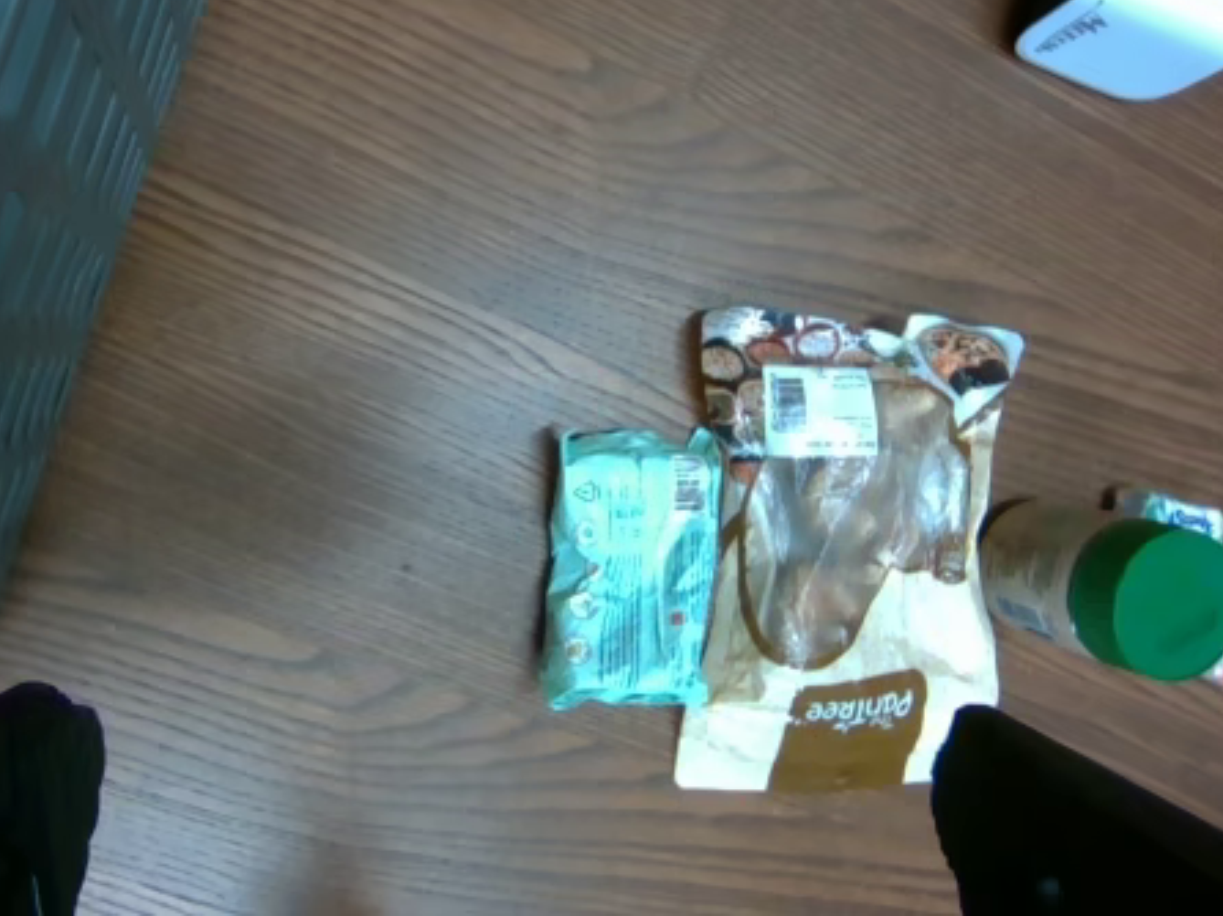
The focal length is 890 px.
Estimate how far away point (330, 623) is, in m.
0.384
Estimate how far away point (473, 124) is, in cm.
38.3
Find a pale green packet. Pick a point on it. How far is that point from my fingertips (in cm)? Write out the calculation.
Where the fingertips would meet: at (504, 740), depth: about 9.5 cm
Pale green packet: at (640, 486), depth: about 38.3 cm
Forward = object depth - fingertip depth = 38.3 - 9.5 = 28.8 cm
Right of the fingertips: about 5.5 cm
Down from the fingertips: about -0.7 cm
Straight-line distance = sqrt(forward^2 + right^2 + down^2) = sqrt(28.8^2 + 5.5^2 + (-0.7)^2) = 29.3 cm
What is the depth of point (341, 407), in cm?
37.9
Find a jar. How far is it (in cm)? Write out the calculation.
Pixel: (1117, 585)
Edges: (1087, 654), (1130, 518)
Apparent span = sqrt((1130 - 1087)^2 + (654 - 518)^2) = 143 px
Actual span: about 6.1 cm
Depth = focal length * actual span / apparent span = 890 * 6.1 / 143 = 38.0 cm
